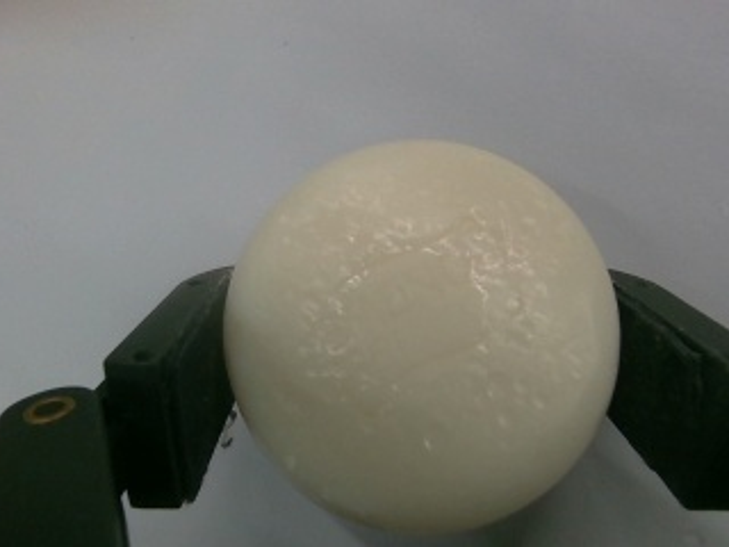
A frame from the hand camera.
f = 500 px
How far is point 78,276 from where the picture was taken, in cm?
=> 12.2 centimetres
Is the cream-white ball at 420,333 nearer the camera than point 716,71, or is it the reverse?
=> The cream-white ball at 420,333
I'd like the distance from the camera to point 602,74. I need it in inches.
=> 4.6 inches
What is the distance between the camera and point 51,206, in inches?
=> 5.0 inches
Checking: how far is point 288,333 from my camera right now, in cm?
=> 7.4 centimetres
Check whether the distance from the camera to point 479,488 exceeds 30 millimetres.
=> Yes
